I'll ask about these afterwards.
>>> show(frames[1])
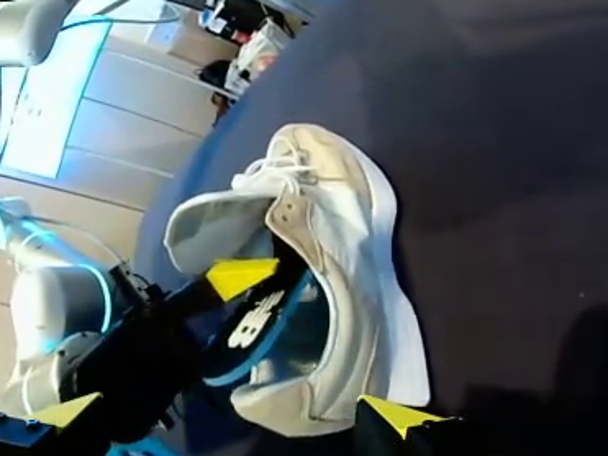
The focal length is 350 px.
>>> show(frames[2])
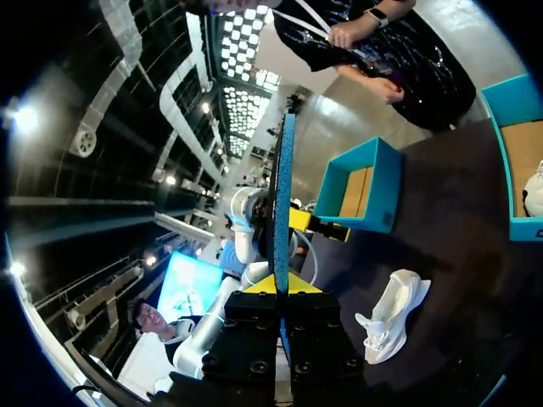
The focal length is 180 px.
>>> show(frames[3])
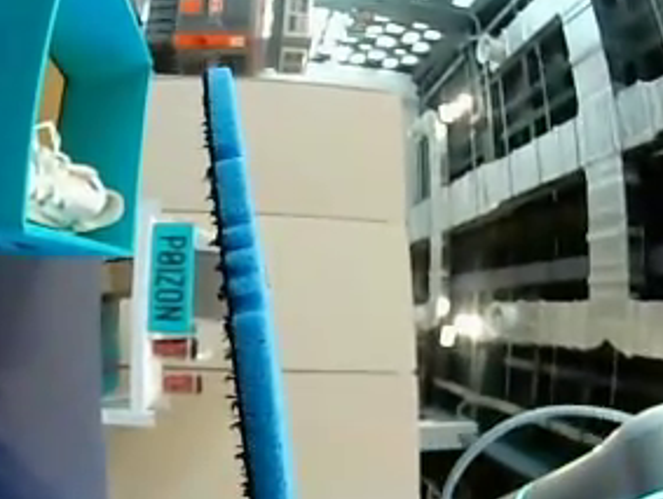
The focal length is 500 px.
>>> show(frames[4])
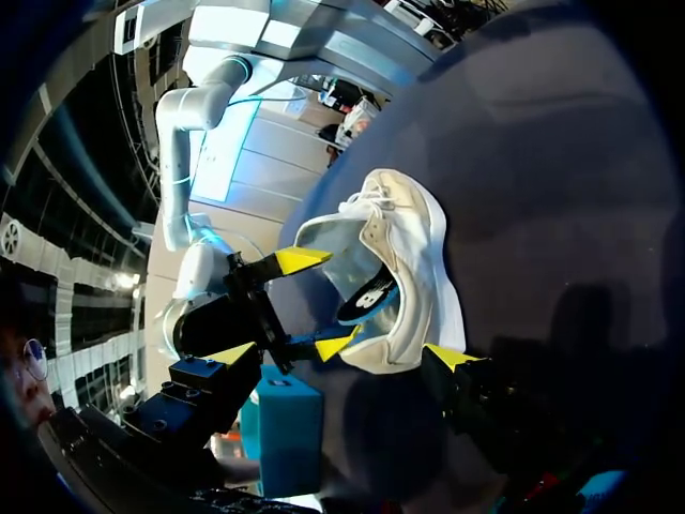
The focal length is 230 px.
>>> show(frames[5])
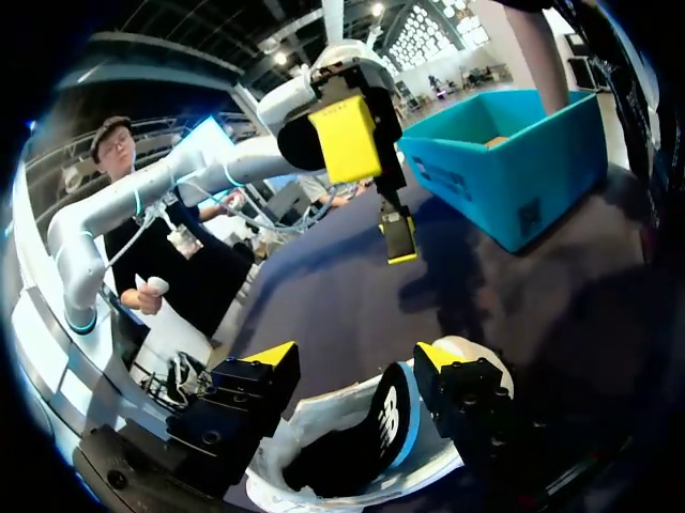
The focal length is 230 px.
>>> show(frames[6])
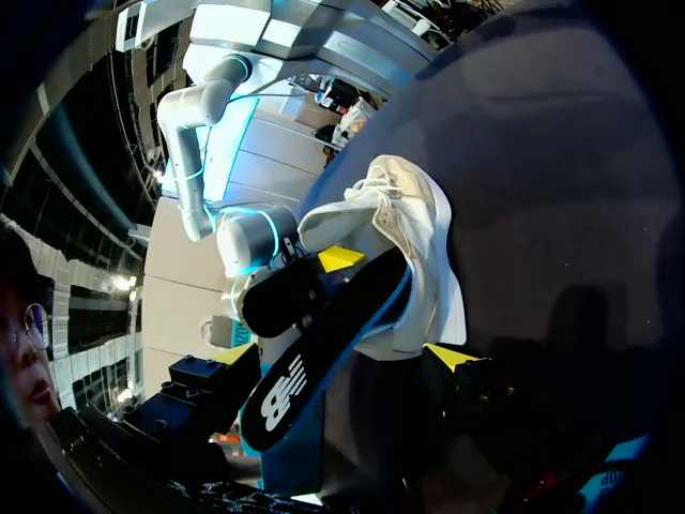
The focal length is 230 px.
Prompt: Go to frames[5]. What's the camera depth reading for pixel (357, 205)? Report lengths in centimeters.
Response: Around 69.4 centimeters

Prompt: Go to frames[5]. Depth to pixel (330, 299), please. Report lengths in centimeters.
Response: Around 41.4 centimeters

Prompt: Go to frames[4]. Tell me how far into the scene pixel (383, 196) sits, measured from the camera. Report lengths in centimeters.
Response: Around 25.6 centimeters

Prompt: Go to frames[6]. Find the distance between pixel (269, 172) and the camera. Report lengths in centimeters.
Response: Around 240.6 centimeters

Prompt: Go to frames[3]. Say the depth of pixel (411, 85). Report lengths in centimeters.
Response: Around 811.7 centimeters

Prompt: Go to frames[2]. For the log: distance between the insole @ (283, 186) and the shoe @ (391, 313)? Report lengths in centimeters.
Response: Around 49.1 centimeters

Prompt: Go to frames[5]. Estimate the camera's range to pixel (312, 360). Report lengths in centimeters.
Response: Around 32.0 centimeters

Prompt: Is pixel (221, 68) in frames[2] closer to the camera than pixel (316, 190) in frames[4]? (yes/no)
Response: No

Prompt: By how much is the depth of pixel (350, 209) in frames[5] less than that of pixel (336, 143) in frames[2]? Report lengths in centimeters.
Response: 242.4 centimeters

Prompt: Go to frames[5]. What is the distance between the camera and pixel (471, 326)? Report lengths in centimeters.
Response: Around 21.6 centimeters

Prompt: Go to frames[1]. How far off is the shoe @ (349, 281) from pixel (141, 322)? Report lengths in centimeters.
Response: Around 13.8 centimeters

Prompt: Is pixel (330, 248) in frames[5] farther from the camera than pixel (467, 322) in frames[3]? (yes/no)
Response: No

